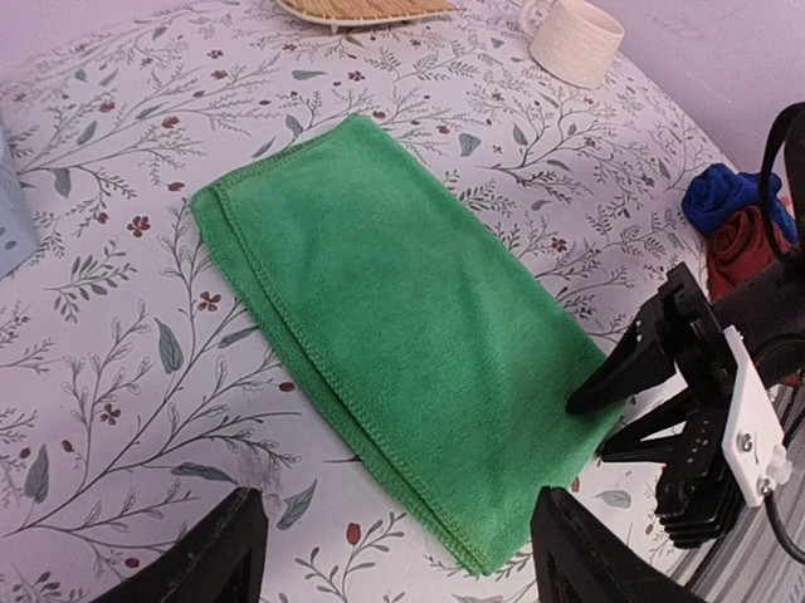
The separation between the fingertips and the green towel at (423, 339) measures 6 inches.
